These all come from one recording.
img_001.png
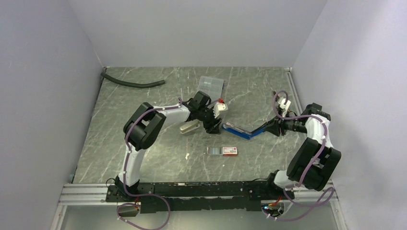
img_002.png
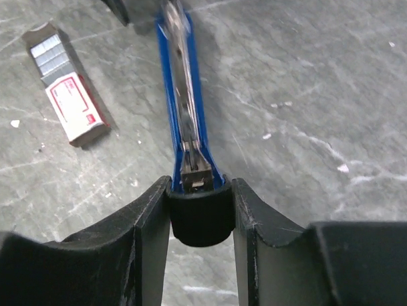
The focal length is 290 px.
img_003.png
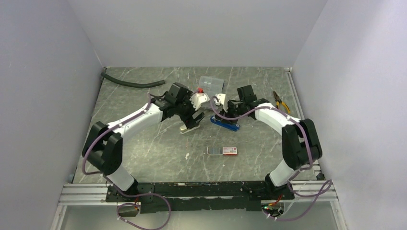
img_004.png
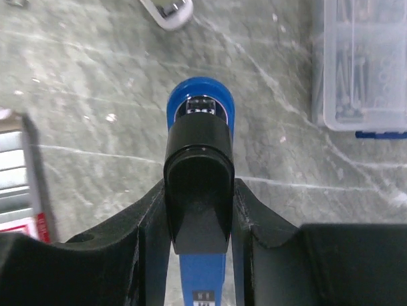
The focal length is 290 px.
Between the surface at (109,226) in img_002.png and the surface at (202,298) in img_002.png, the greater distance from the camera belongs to the surface at (202,298) in img_002.png.
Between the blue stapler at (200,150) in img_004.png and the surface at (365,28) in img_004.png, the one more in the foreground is the blue stapler at (200,150) in img_004.png.
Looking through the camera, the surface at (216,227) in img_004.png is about 12.5 centimetres away.
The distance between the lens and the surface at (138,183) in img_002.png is 28.2 centimetres.
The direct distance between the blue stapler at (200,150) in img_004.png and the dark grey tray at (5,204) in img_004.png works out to 17.4 centimetres.
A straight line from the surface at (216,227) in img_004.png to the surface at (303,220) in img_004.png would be 12.8 centimetres long.
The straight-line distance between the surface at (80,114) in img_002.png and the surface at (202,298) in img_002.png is 20.5 centimetres.
